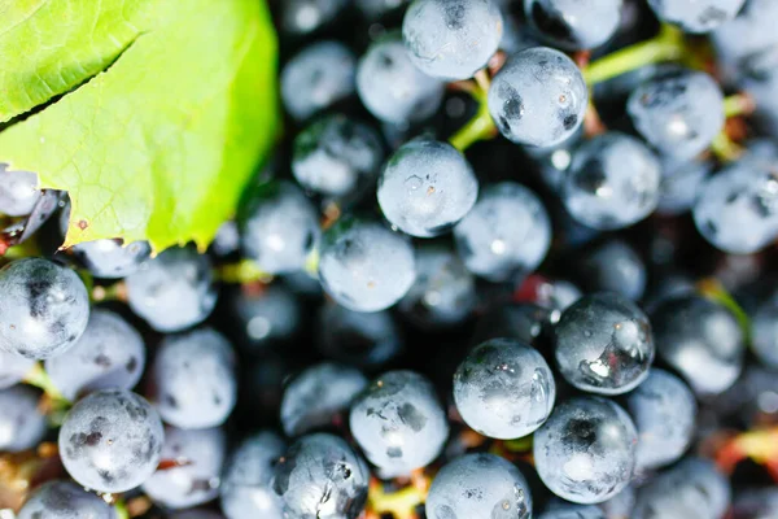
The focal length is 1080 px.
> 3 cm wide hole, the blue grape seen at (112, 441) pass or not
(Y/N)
Y
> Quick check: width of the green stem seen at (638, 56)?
0.3 cm
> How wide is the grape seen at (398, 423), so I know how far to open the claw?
1.4 cm
